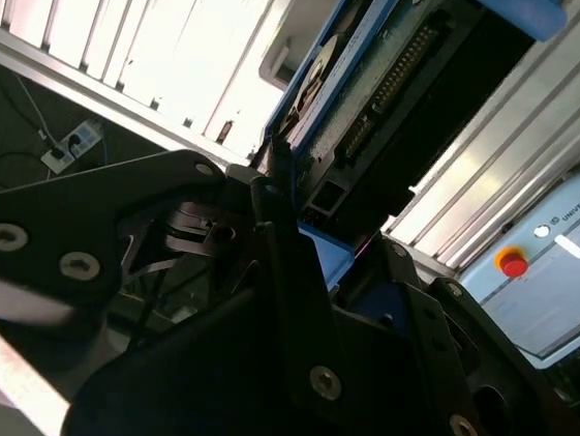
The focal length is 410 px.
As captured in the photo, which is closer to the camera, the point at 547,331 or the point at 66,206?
the point at 66,206

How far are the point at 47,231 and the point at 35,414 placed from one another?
29 mm

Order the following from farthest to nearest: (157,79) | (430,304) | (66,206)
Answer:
(157,79) > (430,304) > (66,206)

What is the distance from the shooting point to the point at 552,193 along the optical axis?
0.463 metres

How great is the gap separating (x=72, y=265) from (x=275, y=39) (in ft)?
1.250

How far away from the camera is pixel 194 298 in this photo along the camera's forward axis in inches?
66.05

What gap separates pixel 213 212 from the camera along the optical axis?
4.30 inches

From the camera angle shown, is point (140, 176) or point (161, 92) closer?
point (140, 176)

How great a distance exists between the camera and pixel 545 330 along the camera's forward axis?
0.578 metres

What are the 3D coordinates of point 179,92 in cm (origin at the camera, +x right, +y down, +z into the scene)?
(-11.9, -13.5, 43.7)

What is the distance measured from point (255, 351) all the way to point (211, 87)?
0.404 m

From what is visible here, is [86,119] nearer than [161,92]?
No

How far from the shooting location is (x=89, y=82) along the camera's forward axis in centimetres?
42.9

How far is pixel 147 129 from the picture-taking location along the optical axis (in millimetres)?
457

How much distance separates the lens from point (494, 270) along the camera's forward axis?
20.38 inches

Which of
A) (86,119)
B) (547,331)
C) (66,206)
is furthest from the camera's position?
(86,119)

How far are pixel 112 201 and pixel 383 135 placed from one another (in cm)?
7.1

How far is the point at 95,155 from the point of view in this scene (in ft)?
4.483

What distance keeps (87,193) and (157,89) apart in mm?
392

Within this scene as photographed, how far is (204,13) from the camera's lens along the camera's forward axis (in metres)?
0.394

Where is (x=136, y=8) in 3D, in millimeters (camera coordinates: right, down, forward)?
(-150, -205, 392)

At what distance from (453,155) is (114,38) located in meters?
0.388

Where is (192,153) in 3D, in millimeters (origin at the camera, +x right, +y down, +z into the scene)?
(-27, -18, 113)
